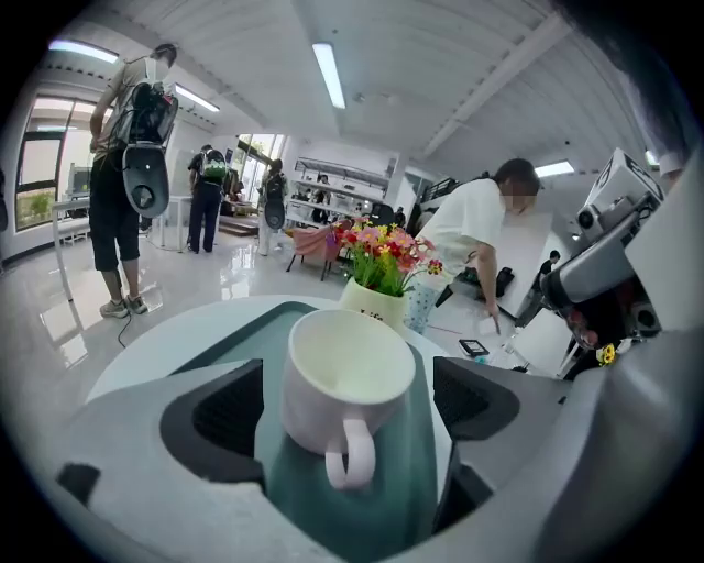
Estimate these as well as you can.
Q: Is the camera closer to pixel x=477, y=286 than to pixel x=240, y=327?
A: No
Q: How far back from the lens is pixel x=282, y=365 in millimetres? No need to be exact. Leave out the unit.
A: 170
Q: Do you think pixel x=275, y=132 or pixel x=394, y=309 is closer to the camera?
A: pixel x=394, y=309
